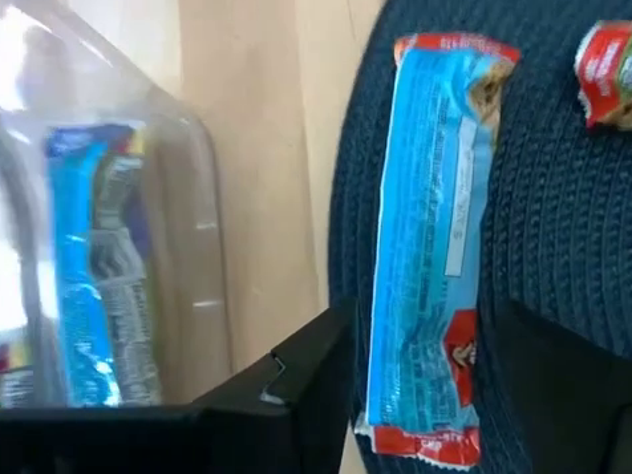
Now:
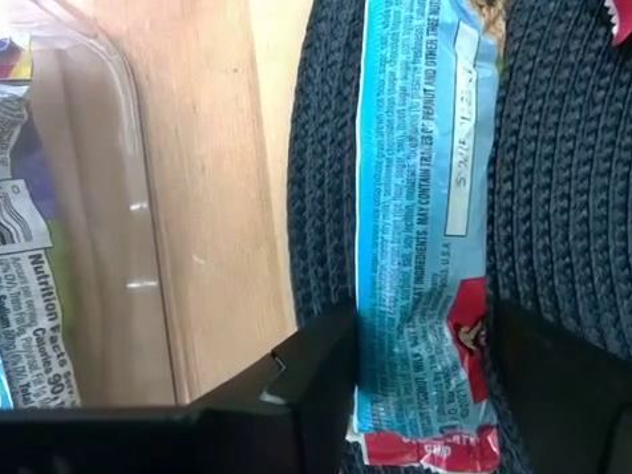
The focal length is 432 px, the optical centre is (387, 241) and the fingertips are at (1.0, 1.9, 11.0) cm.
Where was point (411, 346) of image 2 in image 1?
[413, 358]
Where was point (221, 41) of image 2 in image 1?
[280, 121]
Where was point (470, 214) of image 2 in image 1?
[465, 260]
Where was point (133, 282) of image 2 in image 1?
[197, 302]
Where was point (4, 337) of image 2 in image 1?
[116, 347]
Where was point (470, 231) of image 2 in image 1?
[464, 273]
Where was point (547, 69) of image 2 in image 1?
[535, 144]
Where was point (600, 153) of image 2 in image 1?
[578, 210]
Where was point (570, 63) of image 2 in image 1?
[553, 139]
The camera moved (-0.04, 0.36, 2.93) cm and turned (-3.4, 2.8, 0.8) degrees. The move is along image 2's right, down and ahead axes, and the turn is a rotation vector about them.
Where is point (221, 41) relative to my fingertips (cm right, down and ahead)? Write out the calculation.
Same point in image 1: (280, 121)
Lens distortion: small
With the camera's turn undone = (280, 121) rotated by (3.4, -2.8, -0.8) degrees = (253, 93)
Parallax in y = 93 - 41 = 52 px
Pixels from centre = 93 - 241 = -148 px
Depth = (focal length × move down - pixels from centre × move ahead) / parallax = (432 × 0.36 - (-148) × 2.93) / 52 = (155.52 - (-433.64)) / 52 = 589.16 / 52 = 11.3 cm
Right of the camera = (x - centre x) × depth / focal length = (221 - 387) × 11.3 / 432 = -4.3 cm
Down from the camera = (y - centre y) × depth / focal length = (41 - 241) × 11.3 / 432 = -5.2 cm
From the fingertips = (right, down, depth) - fingertips = (-4.3, -5.2, 11.3) - (1.0, 1.9, 11.0) = (-5.3, -7.1, 0.3) cm
If I closed now, would that point be between the fingertips? no
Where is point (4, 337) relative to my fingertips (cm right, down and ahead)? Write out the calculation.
Same point in image 1: (116, 347)
Lens distortion: small
With the camera's turn undone = (116, 347) rotated by (3.4, -2.8, -0.8) degrees = (91, 327)
Parallax in x = 91 - 4 = 87 px
Pixels from centre = 91 - 387 = -296 px
Depth = (focal length × move right - pixels from centre × move ahead) / parallax = (432 × (-0.04) - (-296) × 2.93) / 87 = (-17.28 - (-867.28)) / 87 = 850 / 87 = 9.8 cm
Right of the camera = (x - centre x) × depth / focal length = (4 - 387) × 9.8 / 432 = -8.7 cm
Down from the camera = (y - centre y) × depth / focal length = (337 - 241) × 9.8 / 432 = 2.2 cm
From the fingertips = (right, down, depth) - fingertips = (-8.7, 2.2, 9.8) - (1.0, 1.9, 11.0) = (-9.7, 0.3, -1.2) cm
If I closed now, would that point be between the fingertips? no
